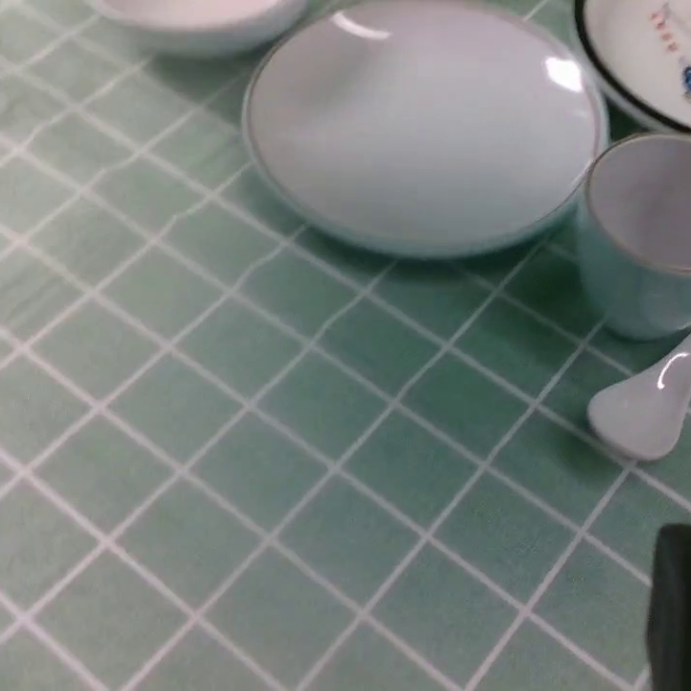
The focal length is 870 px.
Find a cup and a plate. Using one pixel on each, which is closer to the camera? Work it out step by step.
Cup: pixel (672, 212), depth: about 38.4 cm
Plate: pixel (424, 111), depth: about 46.0 cm
Compare the depths: 38.4 < 46.0
Answer: cup
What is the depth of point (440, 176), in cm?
43.4
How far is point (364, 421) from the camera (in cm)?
37.5
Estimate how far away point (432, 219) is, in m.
0.412
